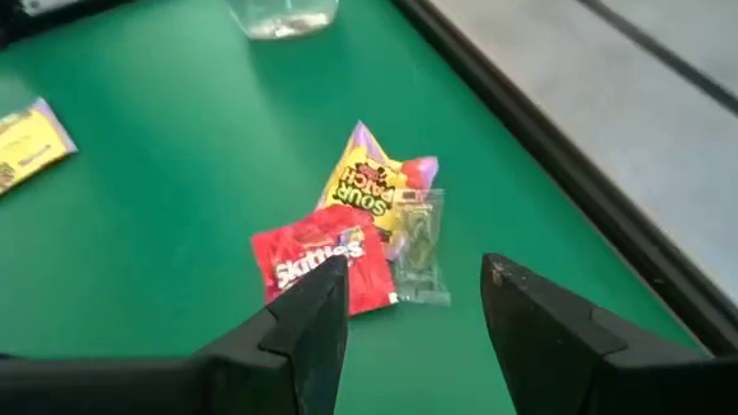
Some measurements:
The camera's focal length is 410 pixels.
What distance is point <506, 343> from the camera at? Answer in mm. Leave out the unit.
90
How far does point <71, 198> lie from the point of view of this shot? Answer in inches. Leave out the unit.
12
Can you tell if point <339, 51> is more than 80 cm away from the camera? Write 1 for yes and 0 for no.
0
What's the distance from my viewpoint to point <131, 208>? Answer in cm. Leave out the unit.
31
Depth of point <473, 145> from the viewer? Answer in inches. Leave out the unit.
12
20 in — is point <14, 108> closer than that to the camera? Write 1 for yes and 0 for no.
1
